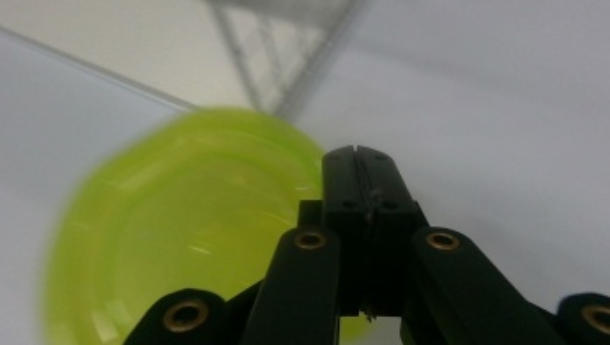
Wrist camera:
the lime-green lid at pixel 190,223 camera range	0.163 meters
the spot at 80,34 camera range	0.254 meters
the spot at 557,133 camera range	0.189 meters
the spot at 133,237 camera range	0.156 meters
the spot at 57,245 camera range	0.154 meters
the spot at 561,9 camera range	0.224 meters
